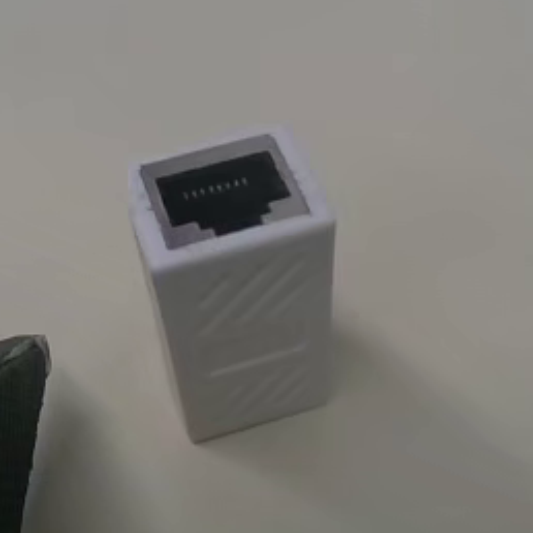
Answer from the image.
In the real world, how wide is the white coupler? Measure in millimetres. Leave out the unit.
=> 20
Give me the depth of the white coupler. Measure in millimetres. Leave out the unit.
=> 88
